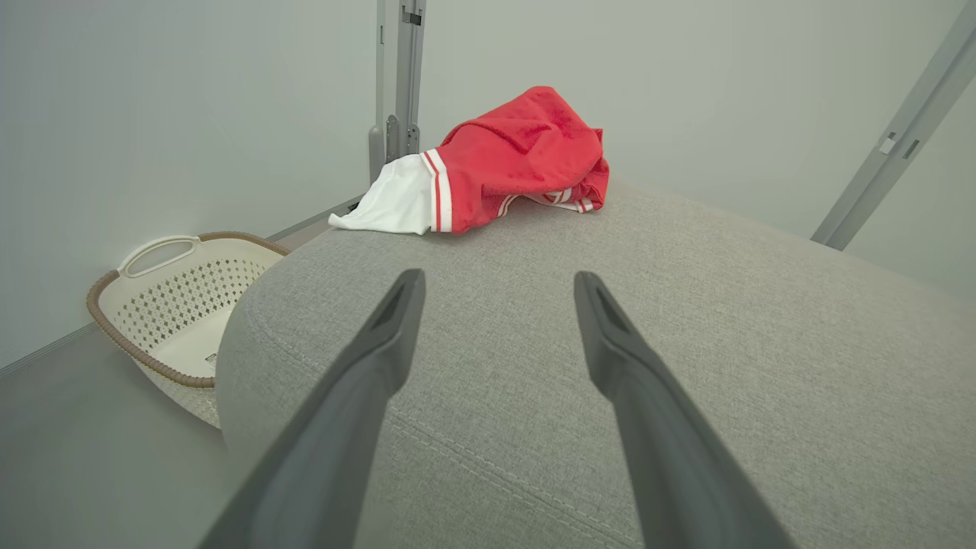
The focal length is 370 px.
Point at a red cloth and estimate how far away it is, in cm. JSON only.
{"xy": [523, 151], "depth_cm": 40.2}
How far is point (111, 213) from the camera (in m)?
0.480
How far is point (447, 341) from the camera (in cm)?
25.4
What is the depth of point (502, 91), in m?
0.886
